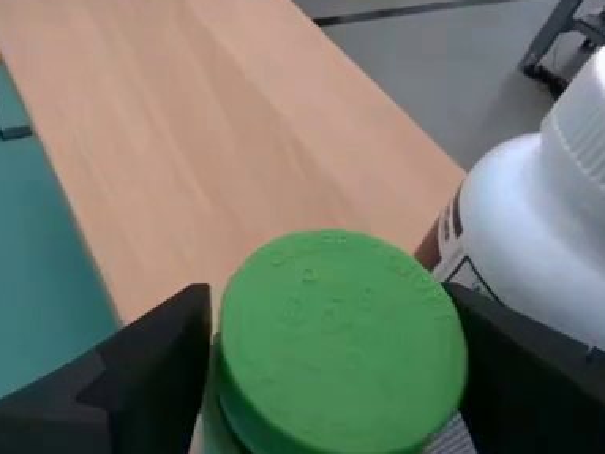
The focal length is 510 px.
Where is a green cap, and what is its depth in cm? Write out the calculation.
Location: (341, 361)
Edge pixels: (221, 357), (465, 363)
Size in the image = √((465 - 221)² + (363 - 357)²) = 244 px
Real size ≈ 3.9 cm
Depth = focal length × real size / size in the image = 510 × 3.9 / 244 = 8.2 cm
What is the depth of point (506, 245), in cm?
11.4
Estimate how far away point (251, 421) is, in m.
0.078
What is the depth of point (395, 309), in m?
0.086
